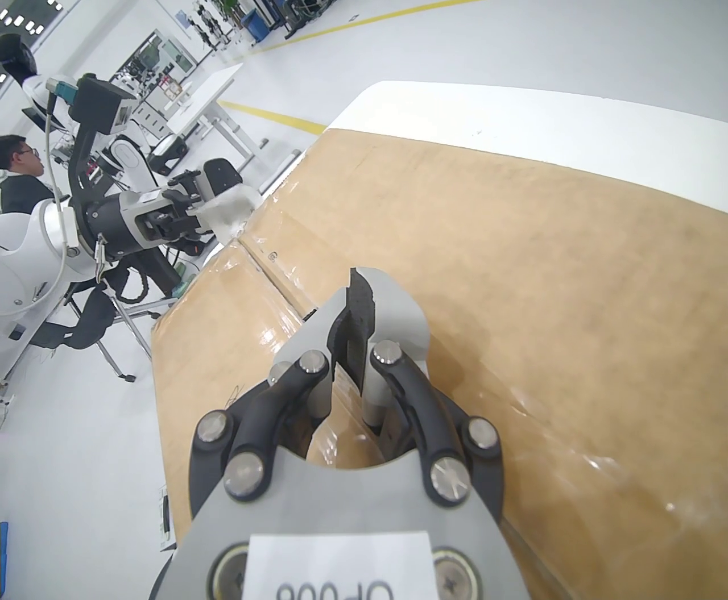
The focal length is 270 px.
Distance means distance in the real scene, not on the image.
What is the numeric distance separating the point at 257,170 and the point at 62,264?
2248 mm

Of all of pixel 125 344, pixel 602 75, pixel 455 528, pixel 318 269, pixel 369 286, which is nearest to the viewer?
pixel 455 528

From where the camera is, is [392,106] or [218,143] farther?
[218,143]

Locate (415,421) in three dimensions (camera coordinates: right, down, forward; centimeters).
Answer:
(1.5, 3.4, 6.9)

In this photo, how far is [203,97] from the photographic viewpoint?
64.94 inches

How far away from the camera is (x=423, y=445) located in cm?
6.3

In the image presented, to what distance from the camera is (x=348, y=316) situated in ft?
0.360

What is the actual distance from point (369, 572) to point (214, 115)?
84.75 inches

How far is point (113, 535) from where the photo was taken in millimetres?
1270

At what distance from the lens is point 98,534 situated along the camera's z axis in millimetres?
1318

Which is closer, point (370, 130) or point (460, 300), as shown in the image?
point (460, 300)

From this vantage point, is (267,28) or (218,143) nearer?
(218,143)

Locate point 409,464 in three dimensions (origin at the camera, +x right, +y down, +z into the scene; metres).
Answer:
(0.012, 0.041, 0.060)

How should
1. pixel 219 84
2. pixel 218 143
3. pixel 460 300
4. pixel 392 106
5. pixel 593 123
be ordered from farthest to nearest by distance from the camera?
pixel 218 143 > pixel 219 84 > pixel 392 106 > pixel 593 123 > pixel 460 300

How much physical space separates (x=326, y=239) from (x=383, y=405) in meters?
0.119

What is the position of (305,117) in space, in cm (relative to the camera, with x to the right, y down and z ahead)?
(-42.5, -138.7, 220.8)

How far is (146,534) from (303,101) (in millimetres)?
3140

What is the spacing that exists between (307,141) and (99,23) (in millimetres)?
6455

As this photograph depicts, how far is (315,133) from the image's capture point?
198.9 centimetres

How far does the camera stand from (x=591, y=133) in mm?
269

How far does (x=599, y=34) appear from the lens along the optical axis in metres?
1.067

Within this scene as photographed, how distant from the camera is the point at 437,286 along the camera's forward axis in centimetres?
13.4

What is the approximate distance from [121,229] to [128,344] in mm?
2454
